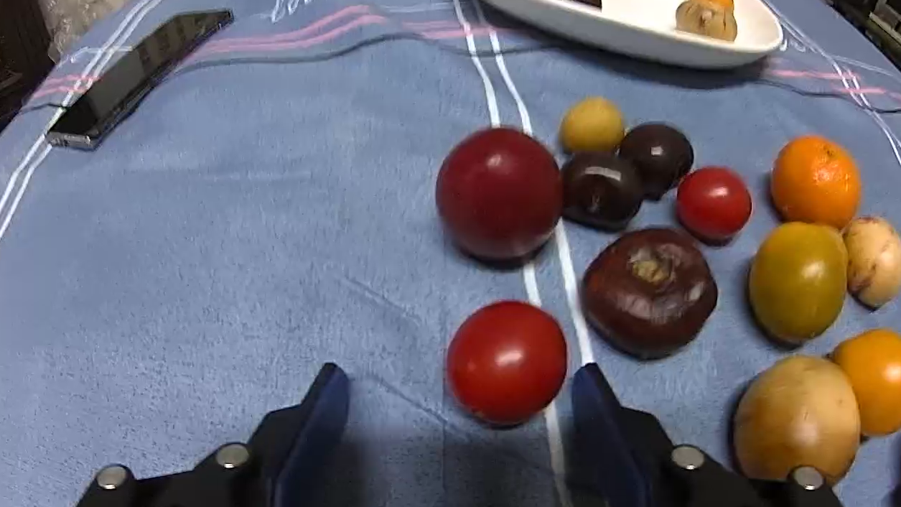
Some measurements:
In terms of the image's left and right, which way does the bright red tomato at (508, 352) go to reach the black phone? left
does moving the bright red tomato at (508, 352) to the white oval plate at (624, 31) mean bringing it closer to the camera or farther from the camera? farther
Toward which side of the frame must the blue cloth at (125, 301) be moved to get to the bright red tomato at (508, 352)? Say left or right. right
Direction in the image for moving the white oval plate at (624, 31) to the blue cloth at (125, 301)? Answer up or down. down
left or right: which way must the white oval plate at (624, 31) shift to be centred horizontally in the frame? left
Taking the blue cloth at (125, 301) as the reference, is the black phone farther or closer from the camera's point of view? farther
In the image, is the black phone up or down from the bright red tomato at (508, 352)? up
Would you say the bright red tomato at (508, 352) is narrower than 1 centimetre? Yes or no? no
